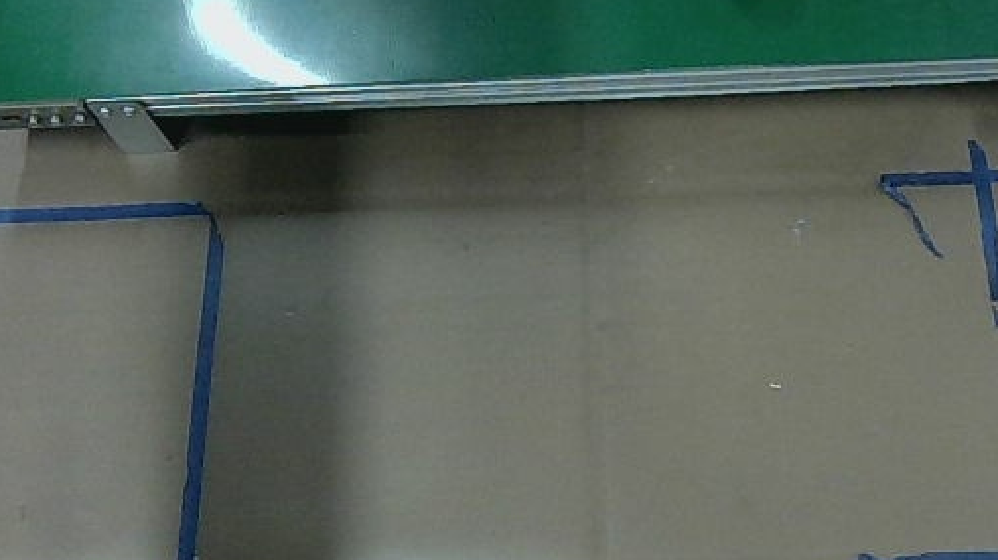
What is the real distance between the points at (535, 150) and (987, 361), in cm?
31.1
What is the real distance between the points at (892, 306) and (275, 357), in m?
0.381
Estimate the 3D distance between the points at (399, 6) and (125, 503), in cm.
34.6
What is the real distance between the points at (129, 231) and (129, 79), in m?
0.102
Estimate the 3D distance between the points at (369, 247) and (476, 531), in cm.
19.4
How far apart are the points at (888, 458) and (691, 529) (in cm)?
12.3
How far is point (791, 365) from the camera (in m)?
0.831
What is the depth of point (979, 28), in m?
0.838
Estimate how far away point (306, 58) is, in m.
0.859
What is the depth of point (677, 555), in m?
0.790
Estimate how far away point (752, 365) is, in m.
0.832
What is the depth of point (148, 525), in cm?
81.1
